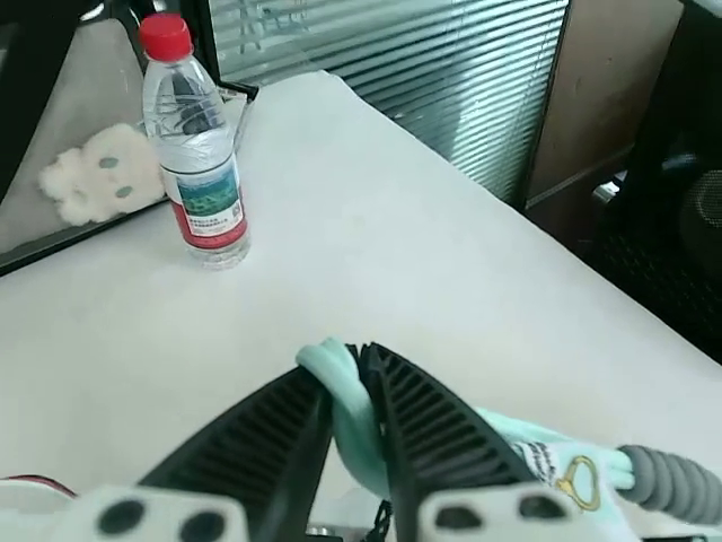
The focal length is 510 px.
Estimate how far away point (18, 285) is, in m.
0.47
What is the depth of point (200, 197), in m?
0.43
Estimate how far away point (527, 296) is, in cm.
51.6
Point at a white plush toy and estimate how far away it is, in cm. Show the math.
Location: (96, 169)
Endpoints: (84, 144), (119, 213)
Span in pixels = √((119 - 84)² + (213 - 144)²) = 77 px
Actual span ≈ 6.8 cm
Depth = focal length × actual span / span in pixels = 510 × 6.8 / 77 = 45.0 cm
